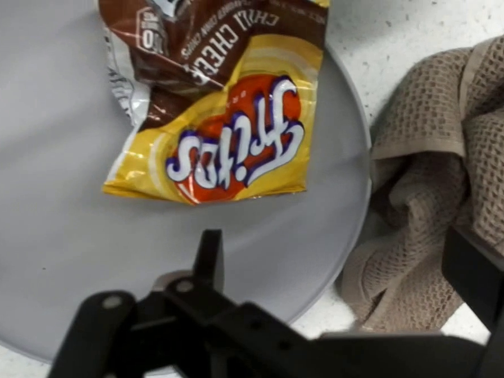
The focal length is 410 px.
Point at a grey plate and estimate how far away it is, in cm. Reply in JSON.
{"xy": [19, 240], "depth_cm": 24.1}
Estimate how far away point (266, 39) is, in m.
0.205
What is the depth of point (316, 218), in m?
0.271
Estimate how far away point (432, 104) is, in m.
0.225
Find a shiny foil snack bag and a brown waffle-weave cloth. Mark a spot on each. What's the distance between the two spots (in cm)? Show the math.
Shiny foil snack bag: at (214, 59), depth ≈ 18.4 cm
Brown waffle-weave cloth: at (484, 133), depth ≈ 21.0 cm
Offset across the image ≈ 13.9 cm
Depth offset = 21.0 - 18.4 = 2.6 cm
Straight-line distance = √(offset across the image² + depth offset²) = √(13.9² + 2.6²) = 14.1 cm
